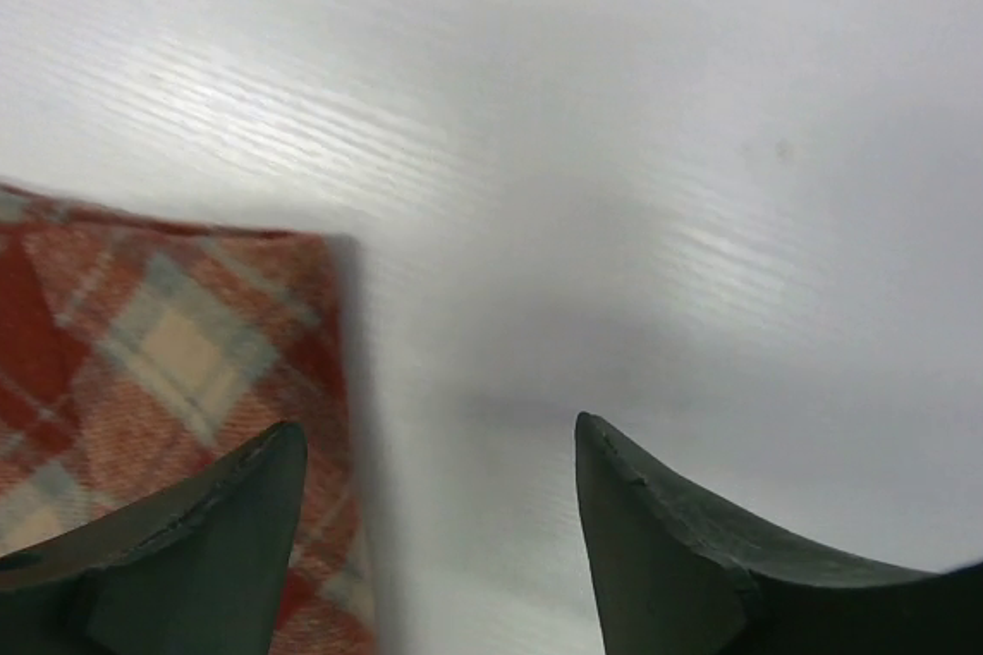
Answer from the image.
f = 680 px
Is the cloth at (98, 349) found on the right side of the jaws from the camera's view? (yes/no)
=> no
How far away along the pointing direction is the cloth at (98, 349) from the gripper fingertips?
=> 40 mm
